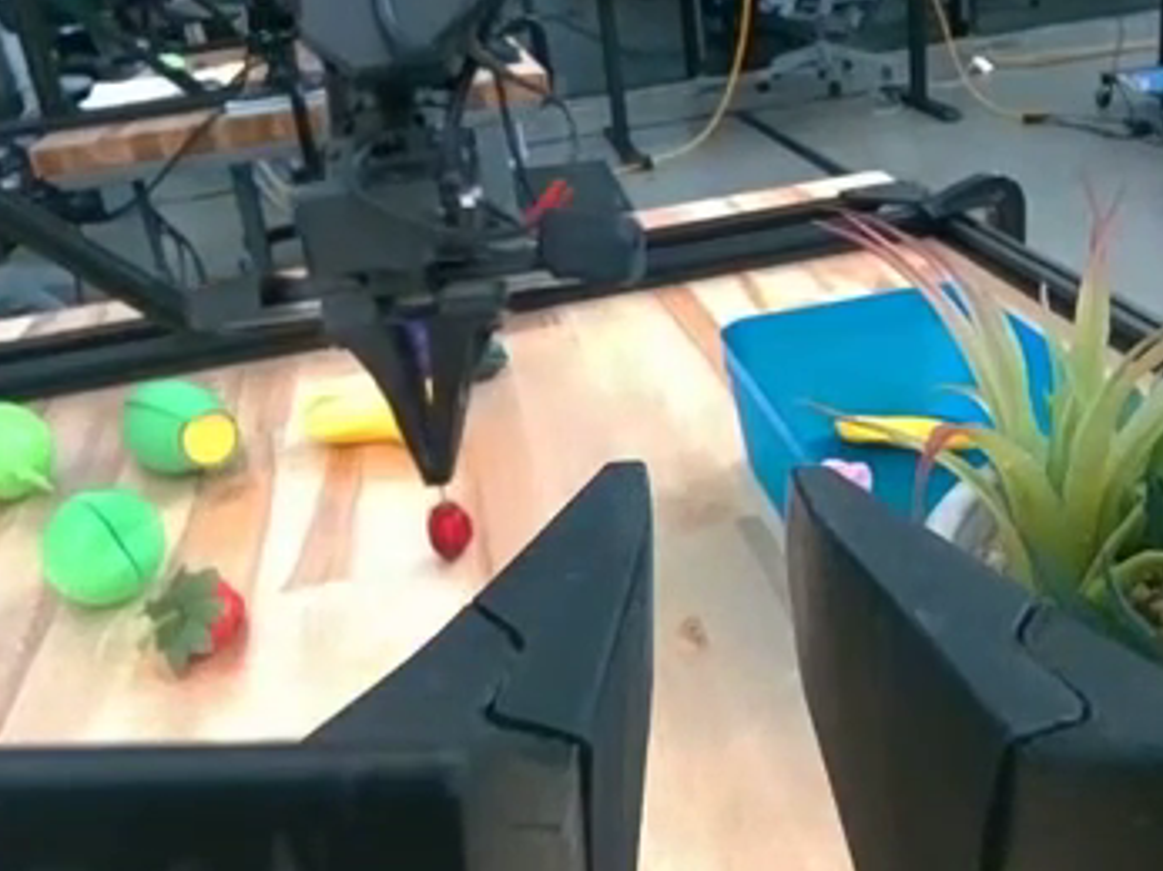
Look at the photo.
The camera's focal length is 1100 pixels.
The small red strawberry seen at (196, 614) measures 3.5 centimeters across.
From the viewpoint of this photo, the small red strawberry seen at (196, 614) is 42.2 centimeters away.
